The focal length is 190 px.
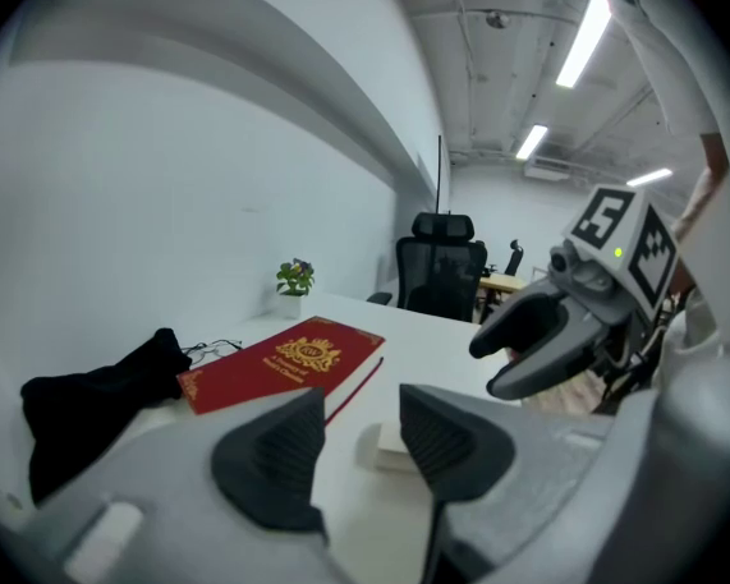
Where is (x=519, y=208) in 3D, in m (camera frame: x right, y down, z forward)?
(3.125, -1.665, 3.158)

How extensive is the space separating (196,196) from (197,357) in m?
0.314

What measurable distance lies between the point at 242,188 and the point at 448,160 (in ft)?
12.996

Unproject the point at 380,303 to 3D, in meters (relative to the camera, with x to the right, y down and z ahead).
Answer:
(0.063, 0.047, 0.781)

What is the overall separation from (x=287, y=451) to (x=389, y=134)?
1018 mm

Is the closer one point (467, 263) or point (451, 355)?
point (451, 355)

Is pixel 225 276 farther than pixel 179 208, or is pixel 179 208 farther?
pixel 225 276

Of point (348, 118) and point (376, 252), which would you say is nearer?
point (348, 118)

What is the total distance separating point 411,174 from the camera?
1.235 metres

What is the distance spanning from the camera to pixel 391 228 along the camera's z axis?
1.271 meters

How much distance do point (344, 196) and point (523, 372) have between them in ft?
2.590

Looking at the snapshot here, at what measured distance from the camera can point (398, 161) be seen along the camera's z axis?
3.380 ft

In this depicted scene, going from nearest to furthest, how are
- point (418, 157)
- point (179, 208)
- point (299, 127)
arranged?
1. point (179, 208)
2. point (299, 127)
3. point (418, 157)

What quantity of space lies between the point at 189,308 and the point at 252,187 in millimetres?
313

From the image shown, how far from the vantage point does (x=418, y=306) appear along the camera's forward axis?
3.497 feet

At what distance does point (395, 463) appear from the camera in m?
0.149

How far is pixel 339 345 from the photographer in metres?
0.295

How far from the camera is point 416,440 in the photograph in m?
0.073

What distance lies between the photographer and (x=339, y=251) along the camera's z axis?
0.773 metres

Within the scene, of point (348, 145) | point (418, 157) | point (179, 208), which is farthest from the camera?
point (418, 157)

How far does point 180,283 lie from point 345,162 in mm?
708

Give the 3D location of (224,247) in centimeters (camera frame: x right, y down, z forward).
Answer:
(-31.0, -10.1, 36.0)

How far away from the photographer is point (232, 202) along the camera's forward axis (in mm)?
352
